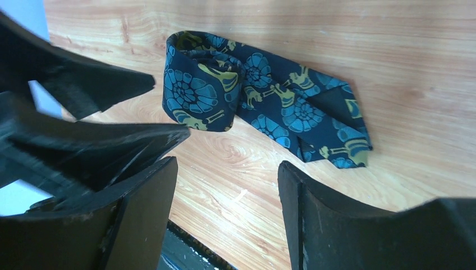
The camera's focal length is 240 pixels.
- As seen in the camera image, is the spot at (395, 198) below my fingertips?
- Yes.
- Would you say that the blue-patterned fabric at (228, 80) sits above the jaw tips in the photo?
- Yes.
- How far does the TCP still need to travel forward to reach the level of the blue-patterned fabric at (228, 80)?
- Approximately 3.3 inches.
